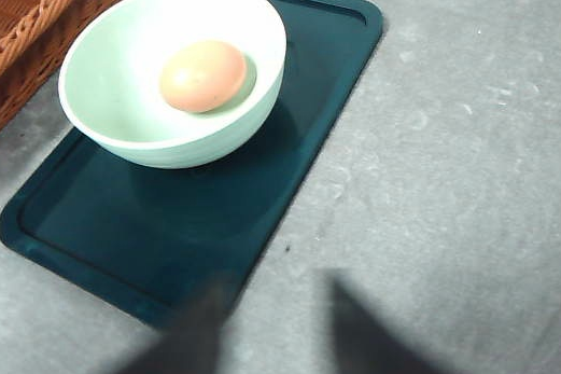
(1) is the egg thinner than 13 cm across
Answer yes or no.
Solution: yes
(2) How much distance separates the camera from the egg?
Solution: approx. 30.1 cm
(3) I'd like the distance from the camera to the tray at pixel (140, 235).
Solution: approx. 28.9 cm
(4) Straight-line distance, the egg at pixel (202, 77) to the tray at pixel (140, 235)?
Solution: approx. 10.3 cm
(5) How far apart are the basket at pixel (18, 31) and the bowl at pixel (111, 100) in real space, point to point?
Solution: approx. 7.8 cm
